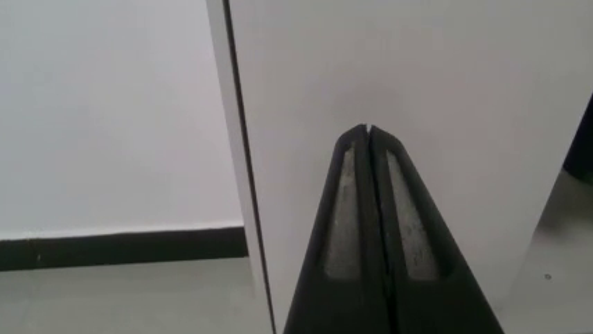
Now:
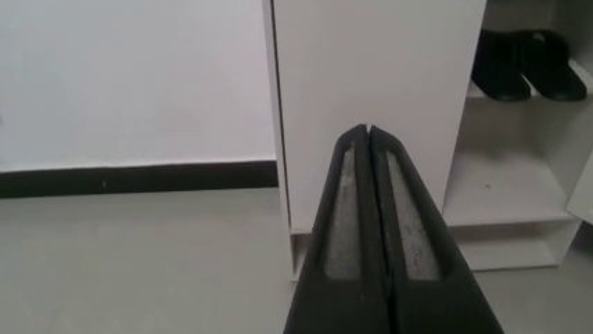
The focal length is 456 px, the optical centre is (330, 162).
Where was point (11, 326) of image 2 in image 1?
out of view
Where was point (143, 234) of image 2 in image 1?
[86, 329]
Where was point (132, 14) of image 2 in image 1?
[50, 46]
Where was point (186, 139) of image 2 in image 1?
[141, 202]
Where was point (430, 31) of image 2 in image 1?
[501, 96]
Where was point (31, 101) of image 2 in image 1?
out of view
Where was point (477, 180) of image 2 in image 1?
[532, 267]
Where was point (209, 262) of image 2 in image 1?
out of view
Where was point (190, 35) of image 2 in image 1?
[135, 73]
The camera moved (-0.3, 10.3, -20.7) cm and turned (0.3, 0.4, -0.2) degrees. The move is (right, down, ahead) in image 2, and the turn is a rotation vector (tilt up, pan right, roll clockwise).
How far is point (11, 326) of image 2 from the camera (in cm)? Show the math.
Match in image 1: out of view, so can't triangulate
Depth by eye ≈ 71.5 cm
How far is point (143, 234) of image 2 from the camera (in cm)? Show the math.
Match in image 1: (86, 329)
Lens distortion: small
Without the rotation = (86, 329) rotated by (-0.3, -0.4, 0.2) degrees = (81, 331)
Parallax in y = 331 - 234 = 97 px
Pixels from centre = 331 - 162 = 169 px
Depth = (focal length · move down - pixels from centre · move ahead) / parallax = (456 · 10.3 - 169 · (-20.7)) / 97 = (4696.8 - (-3498.3)) / 97 = 8195.1 / 97 = 84.5 cm
